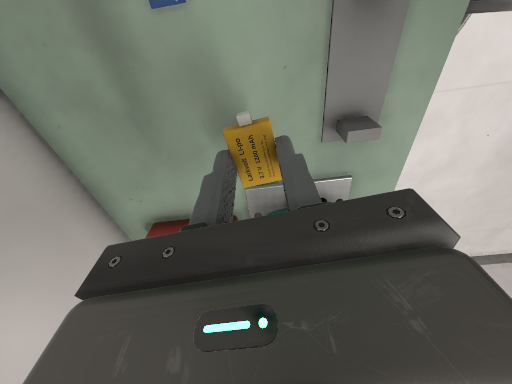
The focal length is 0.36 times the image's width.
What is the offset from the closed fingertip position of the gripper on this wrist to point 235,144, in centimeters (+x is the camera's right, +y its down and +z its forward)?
(-1.3, -0.5, -1.1)

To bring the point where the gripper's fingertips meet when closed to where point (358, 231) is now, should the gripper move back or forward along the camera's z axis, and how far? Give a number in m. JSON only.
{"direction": "back", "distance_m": 0.095}

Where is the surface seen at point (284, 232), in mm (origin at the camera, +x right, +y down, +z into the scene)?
(9, 12, 61)

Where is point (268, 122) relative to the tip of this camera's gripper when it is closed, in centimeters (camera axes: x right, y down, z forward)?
(0.9, -1.7, -2.0)

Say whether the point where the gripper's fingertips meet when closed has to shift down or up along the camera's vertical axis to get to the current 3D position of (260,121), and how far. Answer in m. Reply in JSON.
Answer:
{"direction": "up", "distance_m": 0.018}

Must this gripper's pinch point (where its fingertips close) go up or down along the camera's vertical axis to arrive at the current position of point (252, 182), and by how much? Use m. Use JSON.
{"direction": "down", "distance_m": 0.020}

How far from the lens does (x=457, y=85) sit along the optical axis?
0.971 m

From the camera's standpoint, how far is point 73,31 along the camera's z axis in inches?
6.09

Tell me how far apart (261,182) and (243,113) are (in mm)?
55

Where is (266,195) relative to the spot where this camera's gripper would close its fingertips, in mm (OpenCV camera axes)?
(14, 33, 107)

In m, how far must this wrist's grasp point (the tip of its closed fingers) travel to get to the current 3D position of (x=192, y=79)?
0.095

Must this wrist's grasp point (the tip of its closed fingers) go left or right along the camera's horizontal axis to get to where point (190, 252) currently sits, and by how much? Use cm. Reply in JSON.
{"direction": "left", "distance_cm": 2.0}

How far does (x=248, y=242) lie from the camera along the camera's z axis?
0.061 metres

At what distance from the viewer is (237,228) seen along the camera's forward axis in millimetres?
67

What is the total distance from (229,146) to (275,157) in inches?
1.35

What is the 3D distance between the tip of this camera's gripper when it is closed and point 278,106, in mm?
73

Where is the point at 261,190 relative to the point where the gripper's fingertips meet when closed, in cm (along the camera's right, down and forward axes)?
(0.8, 2.6, 10.2)

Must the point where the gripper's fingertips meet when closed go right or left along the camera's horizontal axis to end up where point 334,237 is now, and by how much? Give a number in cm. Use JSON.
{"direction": "right", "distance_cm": 2.3}

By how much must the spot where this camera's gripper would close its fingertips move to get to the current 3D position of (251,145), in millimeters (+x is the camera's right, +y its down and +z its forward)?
(-2, -5, -10)

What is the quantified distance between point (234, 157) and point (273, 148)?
29mm
